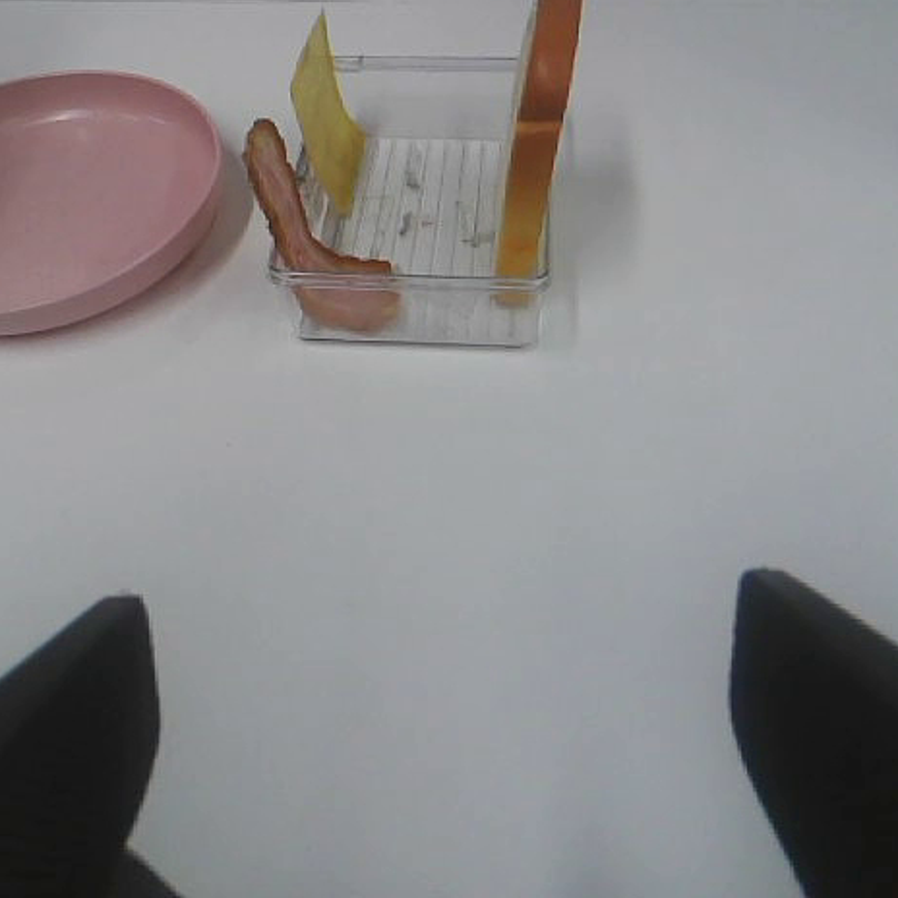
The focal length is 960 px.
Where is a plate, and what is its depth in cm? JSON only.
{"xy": [37, 200], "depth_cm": 55.5}
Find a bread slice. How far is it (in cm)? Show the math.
Location: (550, 45)
Opposite edges: (512, 125), (560, 133)
Size in pixels = √((560 − 512)² + (133 − 125)²) = 49 px
Actual size ≈ 2.1 cm
Distance = focal length × actual size ÷ size in pixels = 960 × 2.1 ÷ 49 = 41.1 cm
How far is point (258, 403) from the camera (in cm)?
45.9
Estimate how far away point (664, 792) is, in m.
0.34
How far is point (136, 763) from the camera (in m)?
0.11
